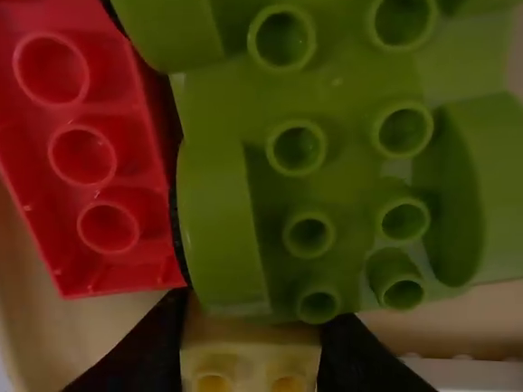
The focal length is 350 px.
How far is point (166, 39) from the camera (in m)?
0.048
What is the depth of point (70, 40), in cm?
5.7
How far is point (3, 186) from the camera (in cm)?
7.9
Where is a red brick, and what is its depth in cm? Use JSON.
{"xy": [83, 138], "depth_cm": 6.8}
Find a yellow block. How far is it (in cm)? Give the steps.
Location: (250, 355)
Edge pixels: (182, 343), (319, 356)
Apparent size = sqrt((319 - 182)^2 + (356 - 343)^2) = 138 px
True size ≈ 2.8 cm
Distance = focal length * true size / apparent size = 350 * 2.8 / 138 = 7.1 cm
